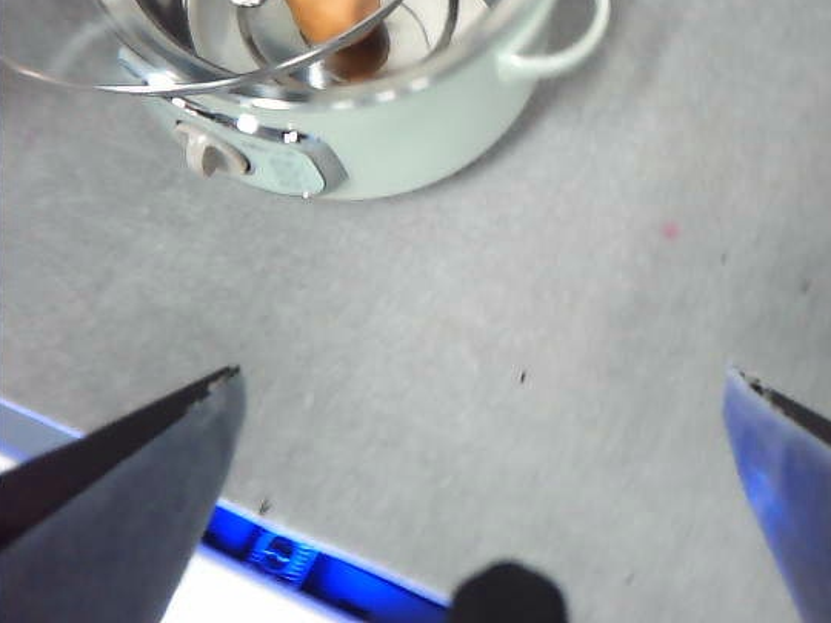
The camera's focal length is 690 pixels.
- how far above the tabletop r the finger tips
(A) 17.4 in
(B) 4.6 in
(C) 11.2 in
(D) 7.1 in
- (C) 11.2 in
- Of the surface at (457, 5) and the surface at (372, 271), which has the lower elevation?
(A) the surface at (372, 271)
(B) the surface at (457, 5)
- (A) the surface at (372, 271)
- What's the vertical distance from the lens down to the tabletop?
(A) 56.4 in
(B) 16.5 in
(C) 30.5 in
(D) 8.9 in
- (B) 16.5 in
